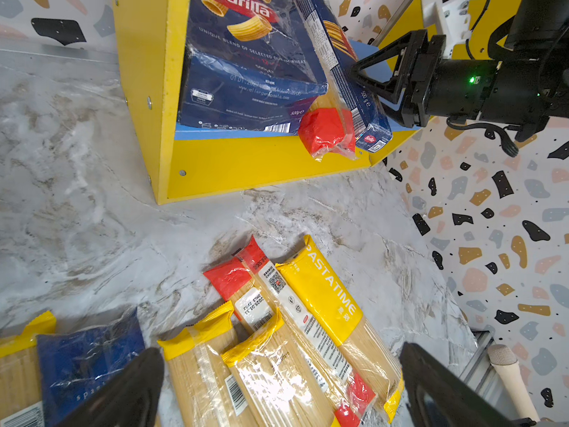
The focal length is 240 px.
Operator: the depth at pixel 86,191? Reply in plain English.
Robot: The distance from the camera to pixel 86,191 is 12 in.
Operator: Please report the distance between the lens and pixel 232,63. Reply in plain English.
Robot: Pixel 232,63 is at a depth of 8 in.
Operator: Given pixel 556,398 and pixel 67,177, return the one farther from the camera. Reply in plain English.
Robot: In this photo, of pixel 556,398 and pixel 67,177, the more distant one is pixel 556,398.
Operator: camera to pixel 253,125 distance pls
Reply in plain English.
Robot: Pixel 253,125 lies at roughly 10 in from the camera.
